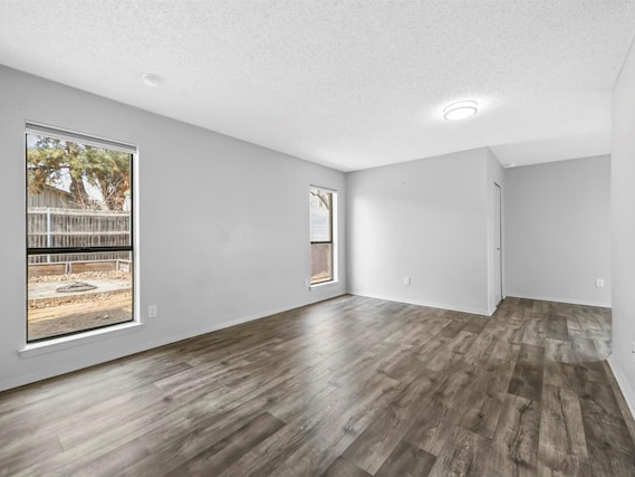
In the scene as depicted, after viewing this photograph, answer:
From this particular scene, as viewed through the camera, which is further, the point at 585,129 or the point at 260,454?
the point at 585,129

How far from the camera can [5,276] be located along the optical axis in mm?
2149

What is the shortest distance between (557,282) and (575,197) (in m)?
1.48

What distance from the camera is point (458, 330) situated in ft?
12.1

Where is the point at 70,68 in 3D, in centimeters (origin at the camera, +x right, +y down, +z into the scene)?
(-190, -131, 220)

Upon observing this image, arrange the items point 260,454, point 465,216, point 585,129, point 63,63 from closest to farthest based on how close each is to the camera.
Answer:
1. point 260,454
2. point 63,63
3. point 585,129
4. point 465,216

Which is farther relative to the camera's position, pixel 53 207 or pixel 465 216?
pixel 465 216

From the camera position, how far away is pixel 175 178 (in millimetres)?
3191

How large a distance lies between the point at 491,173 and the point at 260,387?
4.49m

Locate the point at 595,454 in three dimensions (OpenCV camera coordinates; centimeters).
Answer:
(148, 115, 162)

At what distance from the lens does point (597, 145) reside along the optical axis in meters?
4.37

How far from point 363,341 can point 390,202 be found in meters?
2.83

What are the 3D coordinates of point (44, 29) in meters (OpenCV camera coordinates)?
(-1.72, -1.31, 1.79)

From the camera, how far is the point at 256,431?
5.78 ft

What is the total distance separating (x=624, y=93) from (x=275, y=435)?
3458mm

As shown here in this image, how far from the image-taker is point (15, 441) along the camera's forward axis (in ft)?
5.38

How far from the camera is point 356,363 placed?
2.73 m

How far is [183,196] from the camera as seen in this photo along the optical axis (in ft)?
10.7

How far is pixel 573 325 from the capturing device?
12.8 feet

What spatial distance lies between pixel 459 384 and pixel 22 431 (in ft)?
9.74

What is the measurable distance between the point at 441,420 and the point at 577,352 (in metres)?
2.11

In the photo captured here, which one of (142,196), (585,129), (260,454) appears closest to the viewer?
(260,454)

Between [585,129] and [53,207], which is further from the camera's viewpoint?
[585,129]
